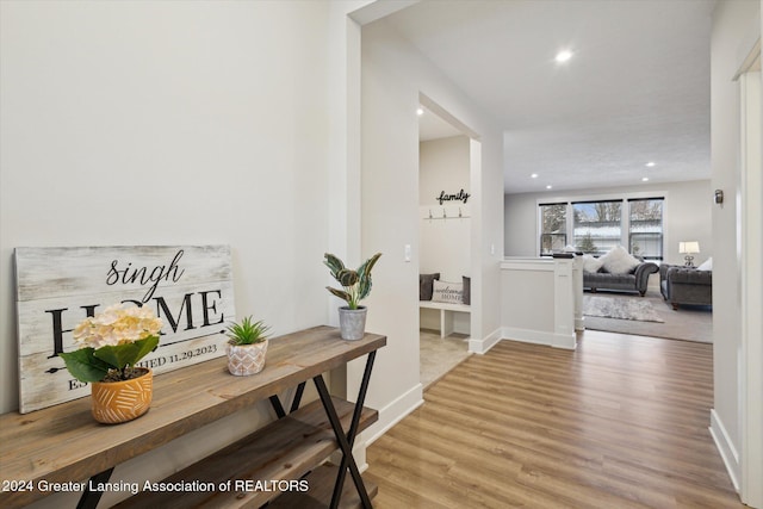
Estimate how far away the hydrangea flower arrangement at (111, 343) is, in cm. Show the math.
Opposite edges: (62, 353), (150, 353)
True size ~ 20.4 cm
Apparent size = 150 - 62 = 88 px
Focal length ~ 350 px
Depth = focal length * true size / apparent size = 350 * 20.4 / 88 = 81.1 cm
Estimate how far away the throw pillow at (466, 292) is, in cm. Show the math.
Opposite edges: (466, 276), (466, 305)
True size ~ 34.8 cm
Apparent size = 305 - 276 = 29 px
Depth = focal length * true size / apparent size = 350 * 34.8 / 29 = 420.0 cm
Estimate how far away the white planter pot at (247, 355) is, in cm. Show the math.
Opposite edges: (227, 357), (266, 357)
True size ~ 12.2 cm
Apparent size = 266 - 227 = 39 px
Depth = focal length * true size / apparent size = 350 * 12.2 / 39 = 109.5 cm
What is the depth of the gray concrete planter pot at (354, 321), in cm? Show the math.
Opposite edges: (347, 306), (347, 340)
True size ~ 14.9 cm
Apparent size = 340 - 306 = 34 px
Depth = focal length * true size / apparent size = 350 * 14.9 / 34 = 153.4 cm
